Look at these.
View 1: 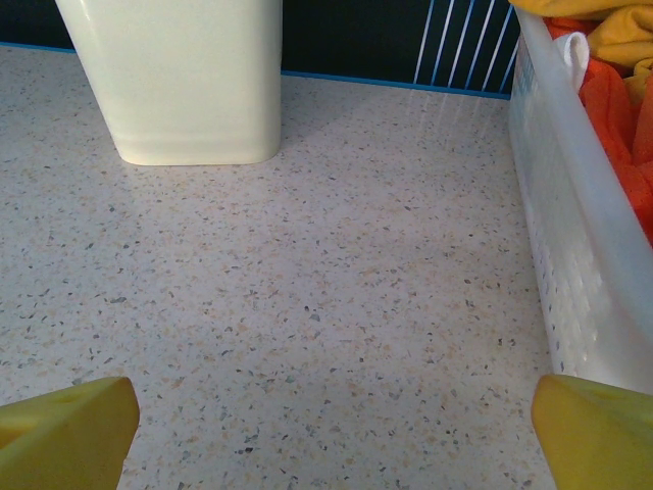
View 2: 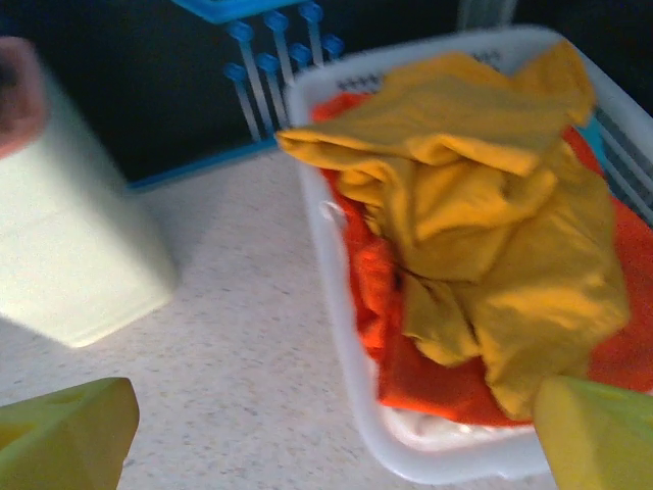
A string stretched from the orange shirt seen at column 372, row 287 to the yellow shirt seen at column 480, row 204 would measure 3.1 in.
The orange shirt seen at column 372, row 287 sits 8.9 in from the camera.
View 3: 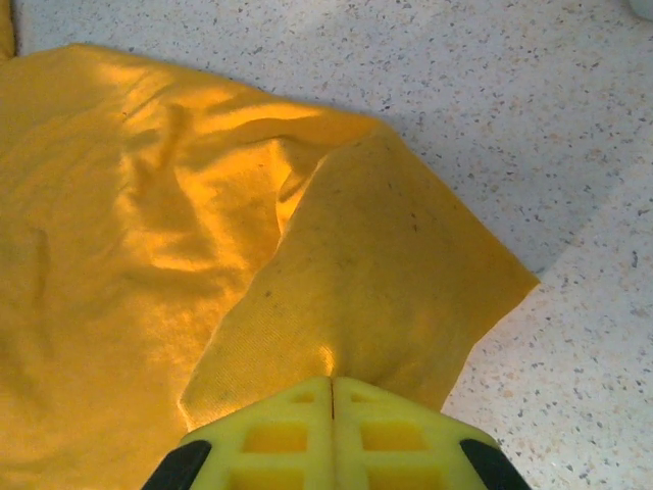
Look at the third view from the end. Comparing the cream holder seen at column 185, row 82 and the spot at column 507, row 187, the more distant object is the spot at column 507, row 187.
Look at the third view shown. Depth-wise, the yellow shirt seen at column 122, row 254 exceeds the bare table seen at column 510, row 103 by 1.8 in.
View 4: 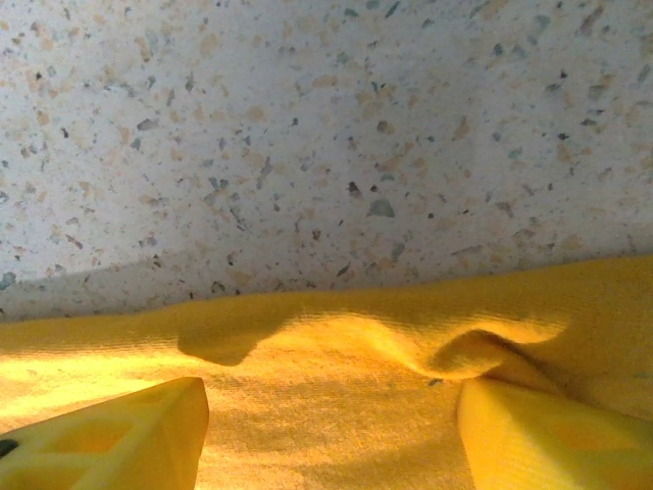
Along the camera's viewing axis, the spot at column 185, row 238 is 3.7 in out.
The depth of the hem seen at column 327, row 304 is 3.4 in.
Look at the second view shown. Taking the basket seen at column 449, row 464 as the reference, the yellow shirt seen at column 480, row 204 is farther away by 1.5 in.
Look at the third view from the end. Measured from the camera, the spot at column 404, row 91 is 12.6 in away.
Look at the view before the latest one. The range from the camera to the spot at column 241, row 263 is 9.5 in.
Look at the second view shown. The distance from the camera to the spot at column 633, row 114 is 11.7 in.
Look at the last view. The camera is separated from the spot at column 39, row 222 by 3.9 in.
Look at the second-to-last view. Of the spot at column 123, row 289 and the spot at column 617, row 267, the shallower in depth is the spot at column 617, row 267.
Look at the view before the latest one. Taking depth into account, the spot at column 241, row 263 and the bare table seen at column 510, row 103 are 7.0 in apart.
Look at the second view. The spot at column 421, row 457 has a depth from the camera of 7.7 in.
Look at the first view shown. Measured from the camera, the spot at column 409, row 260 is 9.3 in away.
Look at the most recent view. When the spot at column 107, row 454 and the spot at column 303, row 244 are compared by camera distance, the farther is the spot at column 303, row 244.
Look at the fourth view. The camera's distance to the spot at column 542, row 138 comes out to 3.0 in.
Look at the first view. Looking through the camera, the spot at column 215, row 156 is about 11.0 in away.
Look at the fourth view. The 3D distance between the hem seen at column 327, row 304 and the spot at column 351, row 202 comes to 0.9 in.
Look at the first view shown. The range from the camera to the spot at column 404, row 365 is 7.4 in.
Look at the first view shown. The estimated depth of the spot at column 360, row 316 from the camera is 8.1 in.
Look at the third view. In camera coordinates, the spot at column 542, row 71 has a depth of 8.6 in.
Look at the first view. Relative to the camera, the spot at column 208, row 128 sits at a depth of 10.4 in.
